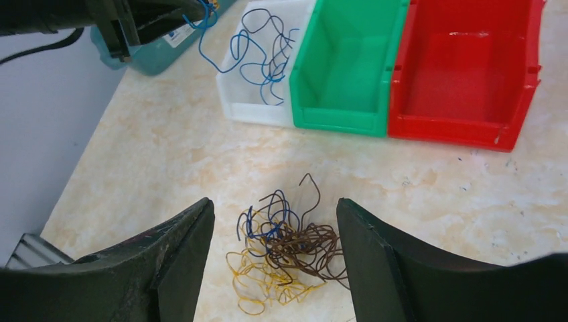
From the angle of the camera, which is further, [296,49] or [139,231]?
[139,231]

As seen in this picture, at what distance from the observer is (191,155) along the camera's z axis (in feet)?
1.617

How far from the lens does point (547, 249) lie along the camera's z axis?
26.4 cm

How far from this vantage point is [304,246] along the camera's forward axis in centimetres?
33.1

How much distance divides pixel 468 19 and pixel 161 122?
51.6 cm

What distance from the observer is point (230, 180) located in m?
0.439

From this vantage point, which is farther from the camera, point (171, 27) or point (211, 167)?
point (211, 167)

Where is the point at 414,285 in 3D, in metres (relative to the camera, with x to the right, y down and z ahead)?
(0.030, 0.028, 0.066)

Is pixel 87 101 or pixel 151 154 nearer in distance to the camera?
pixel 151 154

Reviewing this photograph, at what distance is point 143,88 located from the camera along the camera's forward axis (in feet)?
2.037

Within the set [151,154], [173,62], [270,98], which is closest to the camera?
[270,98]

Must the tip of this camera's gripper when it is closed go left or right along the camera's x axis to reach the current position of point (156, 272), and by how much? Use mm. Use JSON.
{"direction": "left", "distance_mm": 32}

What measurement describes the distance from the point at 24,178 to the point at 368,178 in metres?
0.681

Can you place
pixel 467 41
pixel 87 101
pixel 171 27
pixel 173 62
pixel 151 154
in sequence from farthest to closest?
pixel 87 101
pixel 173 62
pixel 151 154
pixel 467 41
pixel 171 27

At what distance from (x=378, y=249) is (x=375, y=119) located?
0.266 m

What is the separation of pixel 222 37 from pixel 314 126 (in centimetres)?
32.6

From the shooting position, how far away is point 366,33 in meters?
0.423

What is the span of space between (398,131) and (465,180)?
0.287 feet

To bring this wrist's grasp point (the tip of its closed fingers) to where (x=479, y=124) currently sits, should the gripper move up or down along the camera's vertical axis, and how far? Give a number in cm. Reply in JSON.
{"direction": "up", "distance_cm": 5.8}

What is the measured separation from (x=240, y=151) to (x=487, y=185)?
322mm

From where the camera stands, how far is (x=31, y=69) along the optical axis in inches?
22.38

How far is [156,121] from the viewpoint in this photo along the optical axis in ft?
1.852

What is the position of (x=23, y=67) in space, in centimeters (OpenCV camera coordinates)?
(-50.7, -18.6, 55.8)

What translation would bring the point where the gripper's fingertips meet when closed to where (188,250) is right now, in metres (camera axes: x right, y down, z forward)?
(-0.031, 0.012, -0.042)

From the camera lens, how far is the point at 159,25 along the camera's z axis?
27.3 cm

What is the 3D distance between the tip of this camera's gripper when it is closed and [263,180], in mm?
269

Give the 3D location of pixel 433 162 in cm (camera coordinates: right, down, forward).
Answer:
(17.2, -0.1, 33.2)
